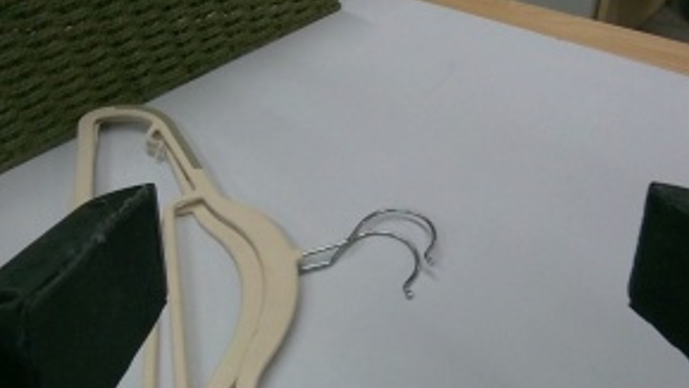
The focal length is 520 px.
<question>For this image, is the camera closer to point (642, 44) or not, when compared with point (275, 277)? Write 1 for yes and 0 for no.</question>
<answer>0</answer>
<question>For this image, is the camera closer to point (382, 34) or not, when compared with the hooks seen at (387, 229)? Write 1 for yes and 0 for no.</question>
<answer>0</answer>
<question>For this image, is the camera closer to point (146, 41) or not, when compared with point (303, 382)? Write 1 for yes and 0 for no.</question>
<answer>0</answer>
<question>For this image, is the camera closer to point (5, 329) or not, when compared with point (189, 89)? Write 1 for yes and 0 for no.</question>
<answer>1</answer>
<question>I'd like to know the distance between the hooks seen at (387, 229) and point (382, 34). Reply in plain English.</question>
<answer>About 26.1 centimetres, straight-line.</answer>
